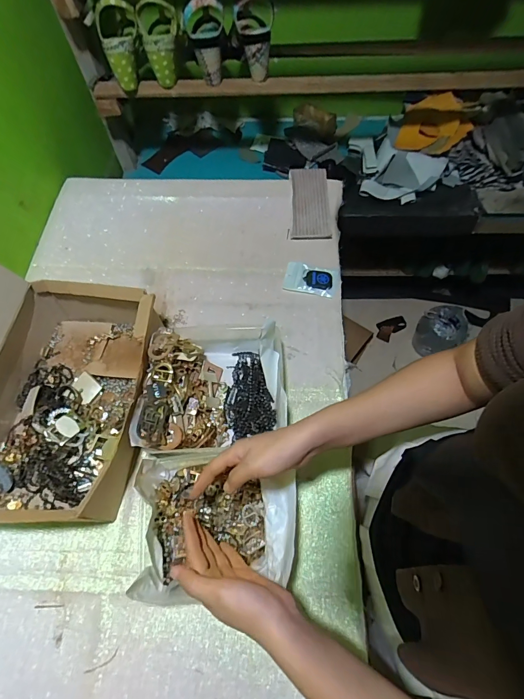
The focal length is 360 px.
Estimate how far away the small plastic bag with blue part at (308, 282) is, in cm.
69.3
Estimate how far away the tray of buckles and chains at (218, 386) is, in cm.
55.6
